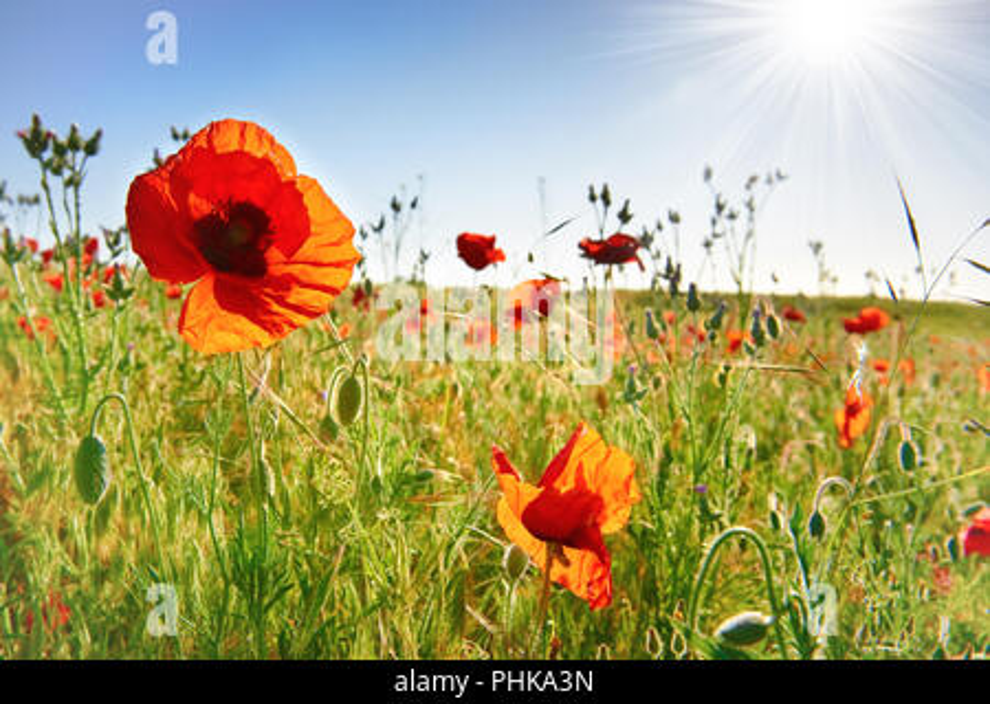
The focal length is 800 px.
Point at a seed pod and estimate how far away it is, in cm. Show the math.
Pixel: (91, 469)
Endpoints: (91, 436), (93, 504)
Span in pixels = √((93 − 91)² + (504 − 436)²) = 68 px
Actual span ≈ 2.2 cm
Depth = focal length × actual span / span in pixels = 800 × 2.2 / 68 = 25.9 cm
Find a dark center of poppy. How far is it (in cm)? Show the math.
Pixel: (236, 238)
Endpoints: (203, 216), (267, 267)
Span in pixels = √((267 − 203)² + (267 − 216)²) = 82 px
Actual span ≈ 2.5 cm
Depth = focal length × actual span / span in pixels = 800 × 2.5 / 82 = 24.4 cm
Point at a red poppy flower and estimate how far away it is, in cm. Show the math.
Pixel: (240, 238)
Endpoints: (174, 155), (306, 322)
Span in pixels = √((306 − 174)² + (322 − 155)²) = 213 px
Actual span ≈ 6.2 cm
Depth = focal length × actual span / span in pixels = 800 × 6.2 / 213 = 23.3 cm
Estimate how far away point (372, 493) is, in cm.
27.5
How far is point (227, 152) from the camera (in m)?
0.230
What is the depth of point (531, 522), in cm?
21.7
